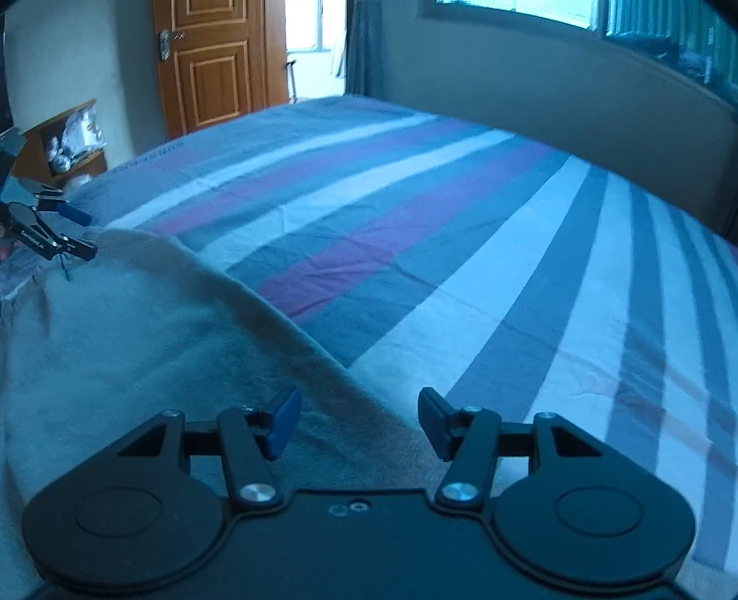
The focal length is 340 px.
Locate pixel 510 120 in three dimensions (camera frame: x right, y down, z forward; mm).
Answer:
(579, -775, 1141)

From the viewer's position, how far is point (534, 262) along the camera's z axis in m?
0.33

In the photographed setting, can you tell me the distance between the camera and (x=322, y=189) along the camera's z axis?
0.43m

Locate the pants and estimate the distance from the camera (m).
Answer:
(138,333), 0.230 m

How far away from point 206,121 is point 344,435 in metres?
2.21

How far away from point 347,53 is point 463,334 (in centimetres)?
168.6

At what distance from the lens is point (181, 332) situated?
23.0 cm

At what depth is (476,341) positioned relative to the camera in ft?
0.82

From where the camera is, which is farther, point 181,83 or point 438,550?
point 181,83

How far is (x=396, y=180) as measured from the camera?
0.46 meters

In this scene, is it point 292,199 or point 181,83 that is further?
point 181,83

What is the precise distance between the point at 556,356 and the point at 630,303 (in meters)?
0.15

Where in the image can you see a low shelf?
(64, 138)

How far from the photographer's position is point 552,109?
3.345 ft

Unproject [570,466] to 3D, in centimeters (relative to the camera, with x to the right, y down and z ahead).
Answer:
(4.4, 3.3, 5.9)

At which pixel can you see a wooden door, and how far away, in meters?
[216, 69], 1.530 meters

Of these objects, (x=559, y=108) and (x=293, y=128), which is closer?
(x=293, y=128)

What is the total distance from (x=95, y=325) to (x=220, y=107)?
82.23 inches

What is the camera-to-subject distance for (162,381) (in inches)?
7.77

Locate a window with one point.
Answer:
[599, 14]

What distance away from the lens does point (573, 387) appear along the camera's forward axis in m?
0.22
